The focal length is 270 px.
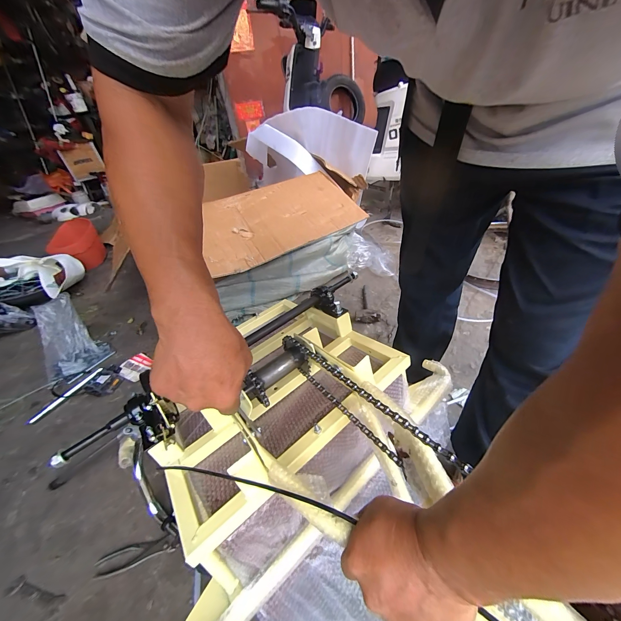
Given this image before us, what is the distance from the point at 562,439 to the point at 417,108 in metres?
0.450

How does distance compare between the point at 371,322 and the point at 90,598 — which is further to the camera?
the point at 371,322

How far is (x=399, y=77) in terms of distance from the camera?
1.245 meters

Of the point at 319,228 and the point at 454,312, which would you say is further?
the point at 319,228

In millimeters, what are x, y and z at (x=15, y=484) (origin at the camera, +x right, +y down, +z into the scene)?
(-823, 484, 743)

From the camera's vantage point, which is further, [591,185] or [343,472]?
[343,472]

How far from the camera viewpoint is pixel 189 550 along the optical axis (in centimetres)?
33.5

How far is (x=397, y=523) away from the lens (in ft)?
0.746

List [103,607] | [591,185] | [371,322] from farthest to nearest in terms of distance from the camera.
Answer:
[371,322]
[103,607]
[591,185]

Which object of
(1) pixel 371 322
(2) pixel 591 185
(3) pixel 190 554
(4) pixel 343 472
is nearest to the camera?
(2) pixel 591 185

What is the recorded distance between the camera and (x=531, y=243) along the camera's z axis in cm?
35.0

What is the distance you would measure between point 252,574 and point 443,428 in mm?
445

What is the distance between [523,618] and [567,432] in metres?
0.216

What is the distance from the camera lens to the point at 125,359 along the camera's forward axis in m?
1.041

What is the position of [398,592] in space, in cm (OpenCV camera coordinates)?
(6.9, 22.0, 20.7)

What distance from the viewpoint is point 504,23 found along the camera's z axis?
0.152 metres

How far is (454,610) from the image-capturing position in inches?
7.57

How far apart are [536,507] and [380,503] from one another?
18.0cm

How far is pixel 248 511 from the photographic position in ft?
1.211

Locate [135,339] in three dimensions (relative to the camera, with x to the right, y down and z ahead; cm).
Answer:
(-77.6, 12.9, 118.2)

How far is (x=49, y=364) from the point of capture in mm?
969

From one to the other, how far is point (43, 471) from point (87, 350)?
42.1cm

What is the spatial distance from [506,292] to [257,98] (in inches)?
98.54
